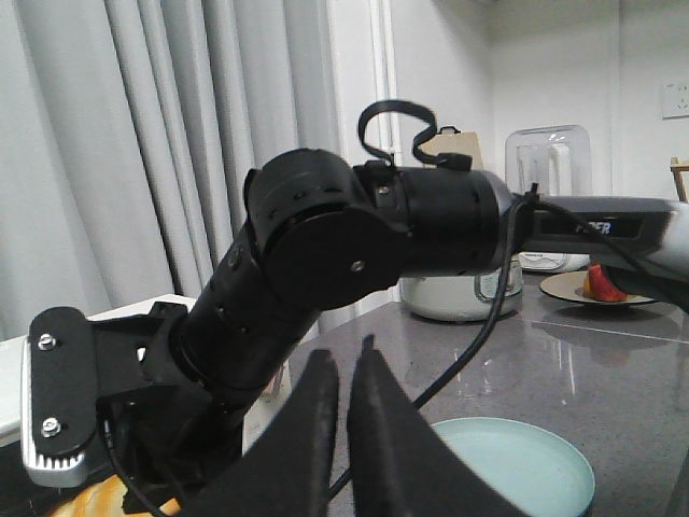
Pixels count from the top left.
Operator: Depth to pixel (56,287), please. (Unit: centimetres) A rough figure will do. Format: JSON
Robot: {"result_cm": 68}
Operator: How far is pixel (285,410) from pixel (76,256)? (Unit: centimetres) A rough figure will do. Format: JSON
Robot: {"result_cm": 68}
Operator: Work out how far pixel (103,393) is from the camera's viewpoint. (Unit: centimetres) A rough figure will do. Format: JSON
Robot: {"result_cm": 24}
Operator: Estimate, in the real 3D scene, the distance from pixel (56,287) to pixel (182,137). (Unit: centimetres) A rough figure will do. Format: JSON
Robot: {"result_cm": 29}
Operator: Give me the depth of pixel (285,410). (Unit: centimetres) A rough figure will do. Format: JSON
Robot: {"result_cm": 9}
